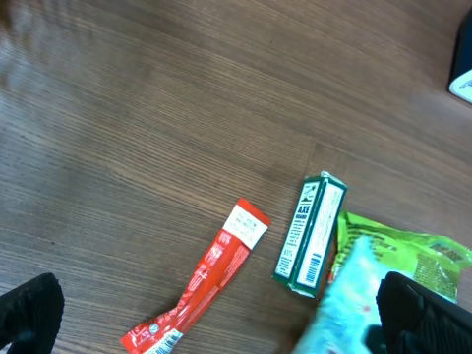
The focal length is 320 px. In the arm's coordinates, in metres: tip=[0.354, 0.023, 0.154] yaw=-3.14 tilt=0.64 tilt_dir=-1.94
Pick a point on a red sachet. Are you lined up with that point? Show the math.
Red sachet: pixel (202, 285)
Where the gripper would land if lowered straight down: (165, 247)
Error right in the picture ≈ 0.028 m
Error up in the picture ≈ -0.028 m
Picture right, in the arm's axes = (cos(yaw), sin(yaw)) = (cos(-3.14), sin(-3.14)) = (-1.000, -0.002)
Picture up, in the arm's axes = (-sin(yaw), cos(yaw)) = (0.002, -1.000)
Move = error right × picture right + error up × picture up = 0.028 × (-1.000, -0.002) + (-0.028) × (0.002, -1.000) = (-0.028, 0.028) m
Goal = tip + move = (0.354, 0.023) + (-0.028, 0.028) = (0.326, 0.051) m
Length of the move = √((-0.028)² + 0.028²) = 0.040 m
Lined up (within 0.02 m)? 0.040 ≥ 0.02, so no
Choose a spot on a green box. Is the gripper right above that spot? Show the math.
Green box: pixel (310, 236)
Where the gripper would land if lowered straight down: (165, 247)
Error right in the picture ≈ 0.110 m
Error up in the picture ≈ 0.010 m
Picture right, in the arm's axes = (cos(yaw), sin(yaw)) = (cos(-3.14), sin(-3.14)) = (-1.000, -0.002)
Picture up, in the arm's axes = (-sin(yaw), cos(yaw)) = (0.002, -1.000)
Move = error right × picture right + error up × picture up = 0.110 × (-1.000, -0.002) + 0.010 × (0.002, -1.000) = (-0.110, -0.010) m
Goal = tip + move = (0.354, 0.023) + (-0.110, -0.010) = (0.244, 0.013) m
Length of the move = √((-0.110)² + (-0.010)²) = 0.110 m
Lined up (within 0.02 m)? 0.110 ≥ 0.02, so no
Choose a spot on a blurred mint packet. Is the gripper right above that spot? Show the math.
Blurred mint packet: pixel (349, 295)
Where the gripper would land if lowered straight down: (165, 247)
Error right in the picture ≈ 0.139 m
Error up in the picture ≈ -0.036 m
Picture right, in the arm's axes = (cos(yaw), sin(yaw)) = (cos(-3.14), sin(-3.14)) = (-1.000, -0.002)
Picture up, in the arm's axes = (-sin(yaw), cos(yaw)) = (0.002, -1.000)
Move = error right × picture right + error up × picture up = 0.139 × (-1.000, -0.002) + (-0.036) × (0.002, -1.000) = (-0.139, 0.036) m
Goal = tip + move = (0.354, 0.023) + (-0.139, 0.036) = (0.215, 0.059) m
Length of the move = √((-0.139)² + 0.036²) = 0.144 m
Lined up (within 0.02 m)? 0.144 ≥ 0.02, so no
